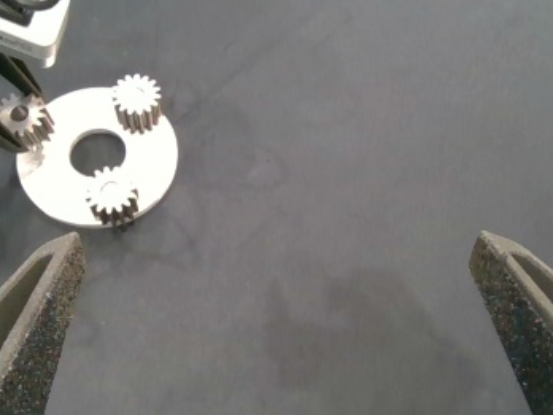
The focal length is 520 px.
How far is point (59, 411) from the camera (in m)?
0.380
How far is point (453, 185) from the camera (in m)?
0.463
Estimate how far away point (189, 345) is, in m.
0.401
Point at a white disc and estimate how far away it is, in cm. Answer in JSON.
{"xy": [83, 112], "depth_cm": 46.2}
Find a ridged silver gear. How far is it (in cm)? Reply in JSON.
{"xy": [112, 197], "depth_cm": 40.7}
